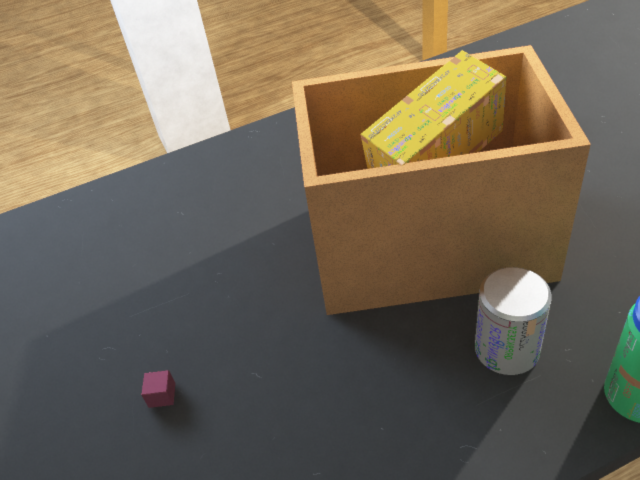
> Estimate the camera's range to the can.
A: 70.2 centimetres B: 46.4 centimetres C: 106.2 centimetres
A: 70.2 centimetres
> How long do you think the can is?
A: 6.0 centimetres B: 12.5 centimetres
B: 12.5 centimetres
> Teleop here, how wide is the can so I can set the jaws?
A: 4.8 centimetres B: 10.1 centimetres C: 7.0 centimetres
C: 7.0 centimetres
> Would a 5.4 centimetres slot accommodate the cube at (158, 389) widthwise?
A: Yes B: No
A: Yes
> From the cube at (158, 389), how far is the box at (440, 116)?
A: 154.1 centimetres B: 82.6 centimetres C: 287.6 centimetres D: 44.3 centimetres
D: 44.3 centimetres
